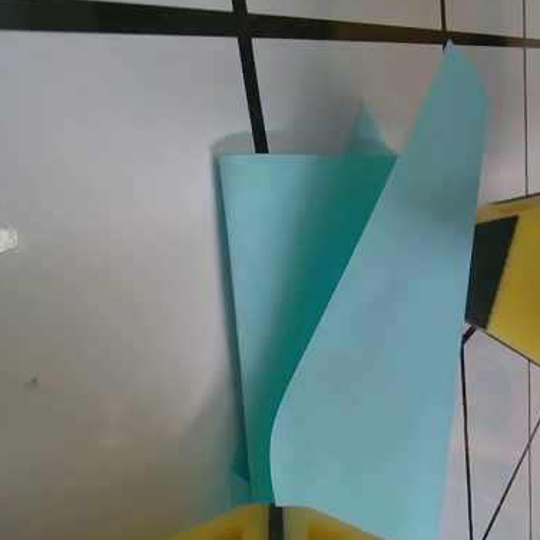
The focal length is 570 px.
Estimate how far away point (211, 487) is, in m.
0.10
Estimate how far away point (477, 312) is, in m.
0.14
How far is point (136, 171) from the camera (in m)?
0.08
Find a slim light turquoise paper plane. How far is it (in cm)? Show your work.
Pixel: (354, 454)
Edge pixels: (232, 278), (463, 304)
Size in the image = √((463 − 232)² + (304 − 278)²) = 232 px
Physical size ≈ 4.4 cm
Depth = focal length × physical size ÷ size in the image = 570 × 4.4 ÷ 232 = 10.8 cm
